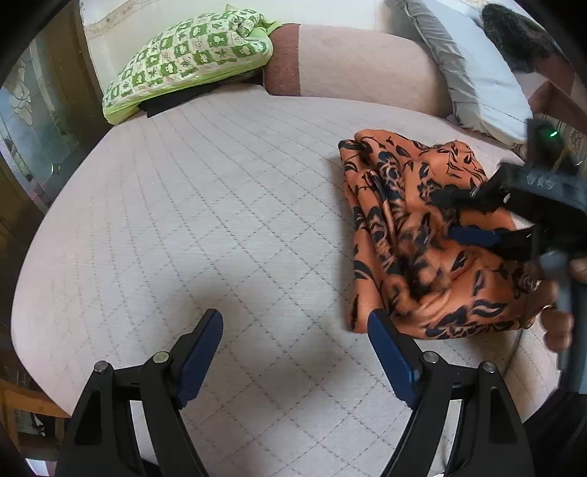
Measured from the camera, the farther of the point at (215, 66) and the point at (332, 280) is the point at (215, 66).
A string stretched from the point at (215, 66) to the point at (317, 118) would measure 11.2 in.
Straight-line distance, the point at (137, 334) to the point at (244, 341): 4.2 in.
